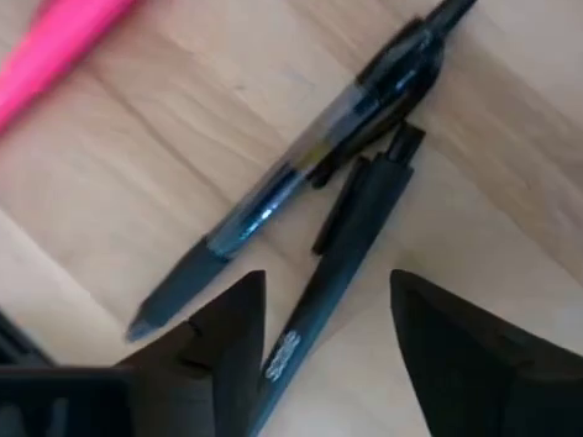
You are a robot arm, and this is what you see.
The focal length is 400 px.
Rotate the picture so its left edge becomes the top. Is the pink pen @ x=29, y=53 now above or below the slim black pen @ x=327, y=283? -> above
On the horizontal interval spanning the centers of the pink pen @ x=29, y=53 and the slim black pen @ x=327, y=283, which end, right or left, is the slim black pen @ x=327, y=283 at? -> right
